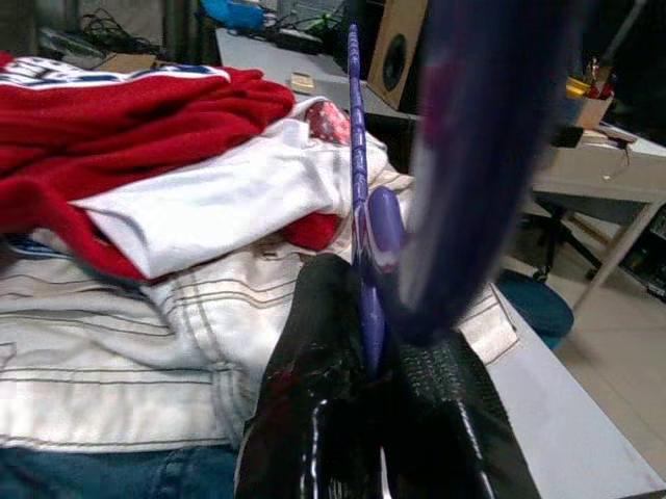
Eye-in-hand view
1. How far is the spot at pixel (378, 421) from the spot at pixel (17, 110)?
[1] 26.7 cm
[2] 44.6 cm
1
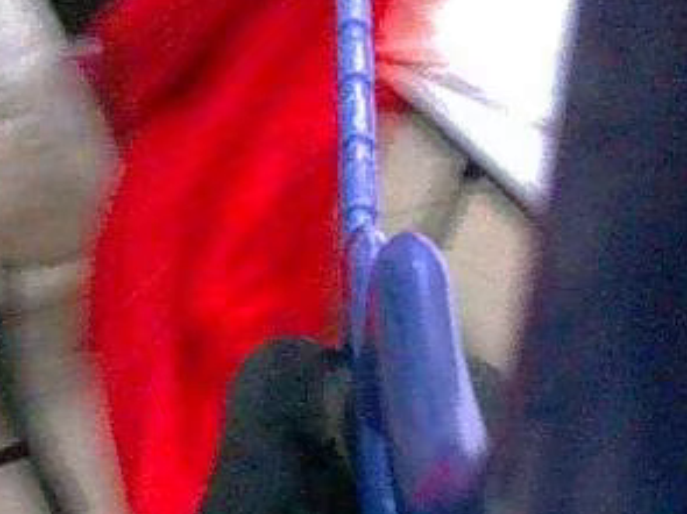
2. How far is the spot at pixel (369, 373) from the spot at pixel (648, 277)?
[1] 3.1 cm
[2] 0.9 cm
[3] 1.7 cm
1
